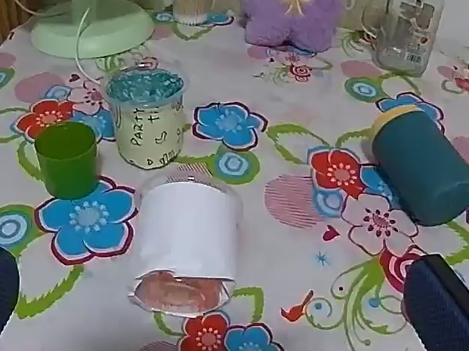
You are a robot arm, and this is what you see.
Would the small green cup make it through a 0.07 metres-wide passage? Return a boolean.
Answer: true
The small green cup is how far from the camera? (in metres)
Answer: It's roughly 0.386 metres from the lens.
